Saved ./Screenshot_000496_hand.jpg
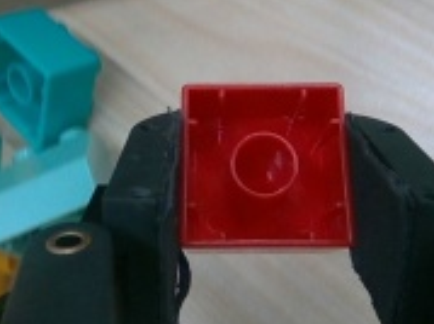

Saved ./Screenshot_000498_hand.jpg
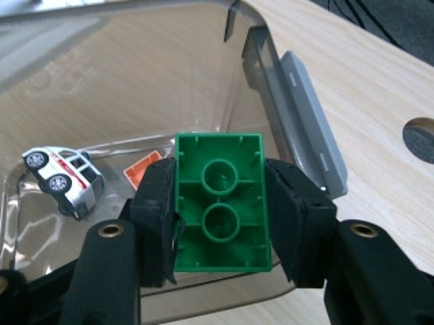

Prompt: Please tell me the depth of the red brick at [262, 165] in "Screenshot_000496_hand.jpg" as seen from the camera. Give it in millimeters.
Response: The red brick at [262, 165] in "Screenshot_000496_hand.jpg" sits about 105 millimeters away.

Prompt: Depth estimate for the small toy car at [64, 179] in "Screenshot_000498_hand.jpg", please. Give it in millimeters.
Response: Roughly 206 millimeters.

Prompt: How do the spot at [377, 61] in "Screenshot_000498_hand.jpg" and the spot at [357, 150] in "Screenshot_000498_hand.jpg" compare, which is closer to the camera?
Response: I'd say the spot at [357, 150] in "Screenshot_000498_hand.jpg".

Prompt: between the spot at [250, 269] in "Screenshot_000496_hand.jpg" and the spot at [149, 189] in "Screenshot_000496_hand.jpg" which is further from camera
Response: The spot at [250, 269] in "Screenshot_000496_hand.jpg" is further.

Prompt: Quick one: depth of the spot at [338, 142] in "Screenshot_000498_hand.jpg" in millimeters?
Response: The camera is 281 millimeters from the spot at [338, 142] in "Screenshot_000498_hand.jpg".

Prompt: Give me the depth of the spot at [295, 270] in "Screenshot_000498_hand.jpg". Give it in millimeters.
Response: It's about 77 millimeters away.

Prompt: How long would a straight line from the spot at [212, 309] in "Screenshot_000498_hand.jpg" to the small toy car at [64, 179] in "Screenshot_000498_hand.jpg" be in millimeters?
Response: Looks like 145 millimeters.

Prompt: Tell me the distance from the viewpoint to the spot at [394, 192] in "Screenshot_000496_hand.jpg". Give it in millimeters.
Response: Roughly 78 millimeters.

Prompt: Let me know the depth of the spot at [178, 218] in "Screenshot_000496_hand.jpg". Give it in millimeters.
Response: 92 millimeters or so.

